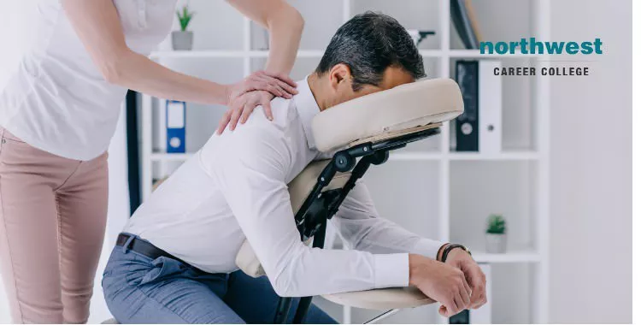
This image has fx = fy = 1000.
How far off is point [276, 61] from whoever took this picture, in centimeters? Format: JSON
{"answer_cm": 248}
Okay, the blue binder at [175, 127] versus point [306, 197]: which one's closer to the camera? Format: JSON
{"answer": "point [306, 197]"}
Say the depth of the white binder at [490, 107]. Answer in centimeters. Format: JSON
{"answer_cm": 346}
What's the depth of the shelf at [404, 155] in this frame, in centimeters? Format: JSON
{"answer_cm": 344}
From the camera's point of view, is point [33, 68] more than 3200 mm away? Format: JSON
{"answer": false}
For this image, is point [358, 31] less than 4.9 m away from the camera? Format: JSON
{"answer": true}
